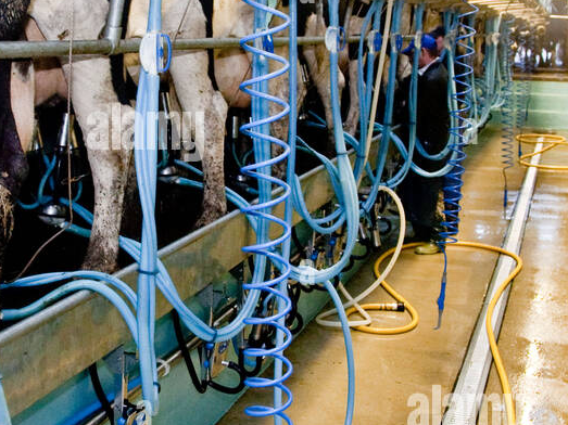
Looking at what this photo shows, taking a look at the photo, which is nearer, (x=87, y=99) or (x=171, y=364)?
(x=171, y=364)

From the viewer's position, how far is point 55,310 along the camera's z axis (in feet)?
6.90

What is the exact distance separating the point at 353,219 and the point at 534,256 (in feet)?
11.2

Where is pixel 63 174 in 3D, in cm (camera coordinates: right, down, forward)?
(-112, -19, 429)

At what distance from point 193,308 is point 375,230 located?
240 cm

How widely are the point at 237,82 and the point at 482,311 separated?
1918 mm

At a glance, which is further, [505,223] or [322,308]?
[505,223]

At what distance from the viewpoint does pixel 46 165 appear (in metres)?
4.19

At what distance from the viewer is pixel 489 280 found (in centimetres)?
584

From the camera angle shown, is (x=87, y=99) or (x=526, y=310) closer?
(x=87, y=99)

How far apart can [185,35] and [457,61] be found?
331 centimetres

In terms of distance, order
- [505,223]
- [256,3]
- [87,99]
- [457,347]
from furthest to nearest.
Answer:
[505,223]
[457,347]
[87,99]
[256,3]

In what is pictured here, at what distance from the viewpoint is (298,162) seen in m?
5.36

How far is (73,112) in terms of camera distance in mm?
3920

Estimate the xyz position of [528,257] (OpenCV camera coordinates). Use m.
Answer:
(1.70, 0.31, 6.53)

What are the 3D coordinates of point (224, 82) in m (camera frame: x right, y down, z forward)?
(-0.34, -0.74, 4.90)

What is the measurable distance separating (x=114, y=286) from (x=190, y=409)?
3.31ft

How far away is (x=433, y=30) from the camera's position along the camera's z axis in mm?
7100

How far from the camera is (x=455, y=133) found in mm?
5649

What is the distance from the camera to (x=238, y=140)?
5.81m

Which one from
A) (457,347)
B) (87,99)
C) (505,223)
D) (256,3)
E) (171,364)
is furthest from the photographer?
(505,223)

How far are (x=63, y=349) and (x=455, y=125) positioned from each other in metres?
3.91

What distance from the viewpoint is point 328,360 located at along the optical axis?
4205mm
